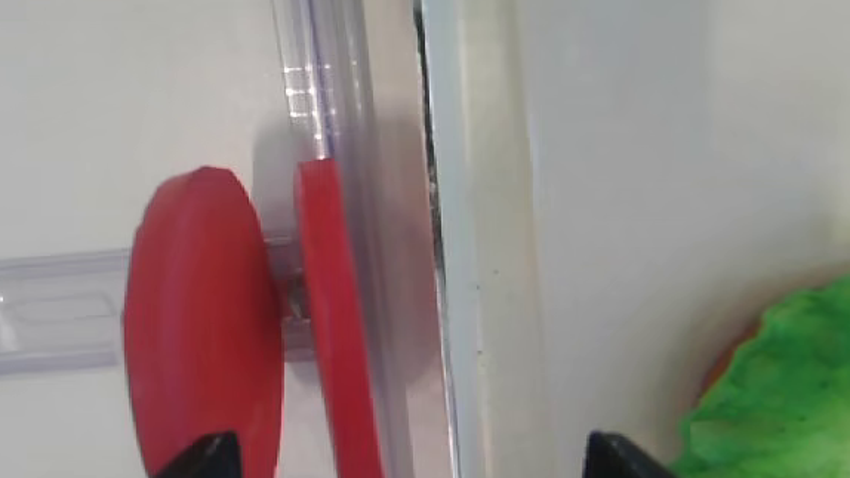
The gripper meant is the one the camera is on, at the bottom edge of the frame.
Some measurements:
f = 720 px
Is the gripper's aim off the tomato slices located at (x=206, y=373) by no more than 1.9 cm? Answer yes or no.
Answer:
no
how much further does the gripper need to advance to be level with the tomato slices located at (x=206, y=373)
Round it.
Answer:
2 cm
